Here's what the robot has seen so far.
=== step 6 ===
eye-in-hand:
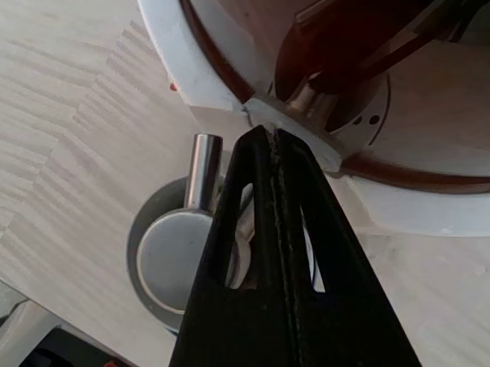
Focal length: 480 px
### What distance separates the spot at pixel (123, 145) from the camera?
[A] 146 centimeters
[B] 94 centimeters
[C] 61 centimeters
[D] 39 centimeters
D

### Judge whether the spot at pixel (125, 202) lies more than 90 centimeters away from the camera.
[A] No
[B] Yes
A

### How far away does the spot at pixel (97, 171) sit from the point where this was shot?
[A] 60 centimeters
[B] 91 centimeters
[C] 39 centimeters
C

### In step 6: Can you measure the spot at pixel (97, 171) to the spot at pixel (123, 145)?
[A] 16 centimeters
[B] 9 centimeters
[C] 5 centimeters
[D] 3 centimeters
D

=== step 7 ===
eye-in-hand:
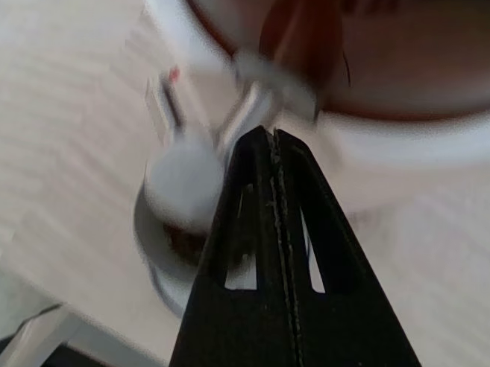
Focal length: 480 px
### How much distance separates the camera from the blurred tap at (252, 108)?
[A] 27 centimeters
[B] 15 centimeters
B

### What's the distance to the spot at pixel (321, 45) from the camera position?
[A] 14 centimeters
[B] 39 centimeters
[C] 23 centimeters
A

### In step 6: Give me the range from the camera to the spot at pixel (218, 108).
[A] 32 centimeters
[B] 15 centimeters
B

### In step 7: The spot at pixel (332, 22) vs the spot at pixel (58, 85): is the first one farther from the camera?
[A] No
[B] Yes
A

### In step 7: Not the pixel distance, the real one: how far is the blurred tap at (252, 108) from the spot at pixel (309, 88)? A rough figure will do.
2 centimeters

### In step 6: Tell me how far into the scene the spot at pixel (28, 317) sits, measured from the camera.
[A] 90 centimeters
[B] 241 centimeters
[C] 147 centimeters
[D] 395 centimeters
A

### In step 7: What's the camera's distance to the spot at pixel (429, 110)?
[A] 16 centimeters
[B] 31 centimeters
A

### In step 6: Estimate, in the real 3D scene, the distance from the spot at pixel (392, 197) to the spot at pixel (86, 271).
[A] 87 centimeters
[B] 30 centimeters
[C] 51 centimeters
B

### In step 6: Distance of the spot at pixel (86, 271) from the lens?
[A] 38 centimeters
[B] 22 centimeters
A

